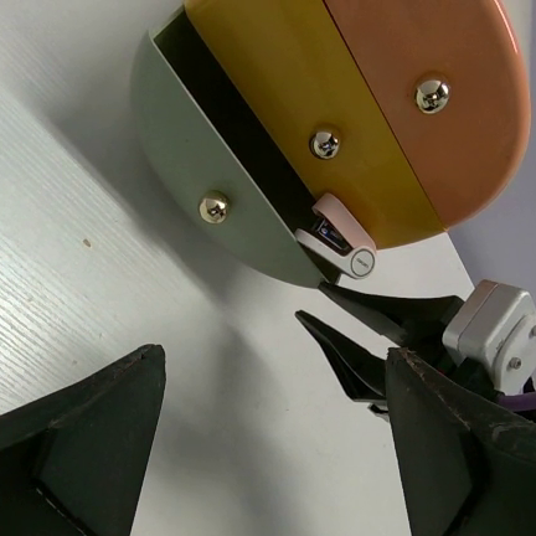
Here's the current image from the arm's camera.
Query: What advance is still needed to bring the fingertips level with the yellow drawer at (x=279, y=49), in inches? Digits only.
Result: 8.3
